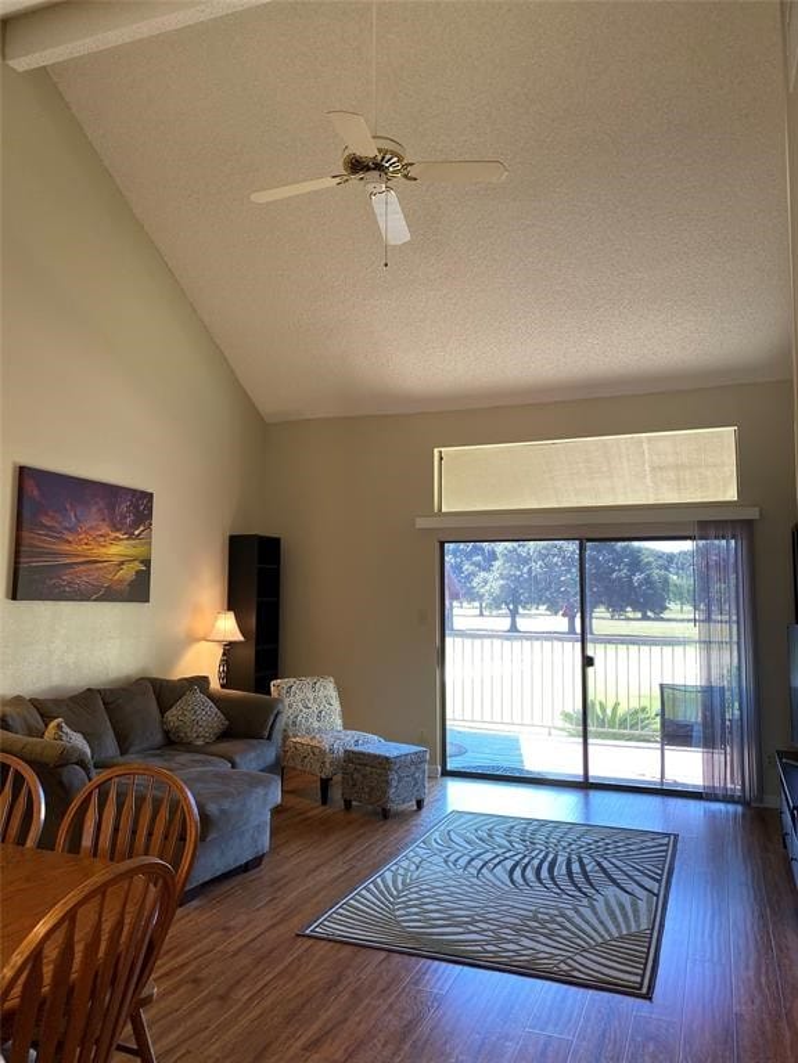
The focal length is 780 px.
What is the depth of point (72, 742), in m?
4.332
